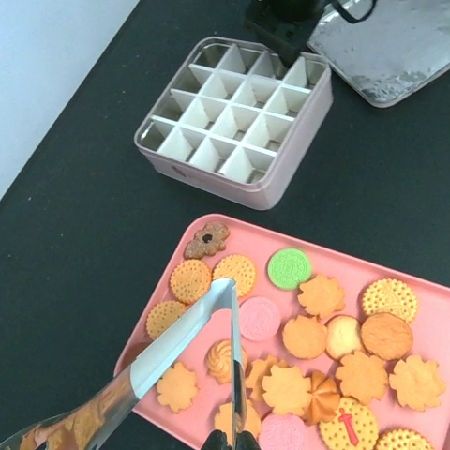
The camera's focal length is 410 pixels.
> If this photo were rotated 180 degrees, which side would the pink tray at (448, 325) be on, right or left?
left
> Hit the orange cookie at (304, 335) from its right side, as seen in the image: would it move toward the picture's middle?
yes
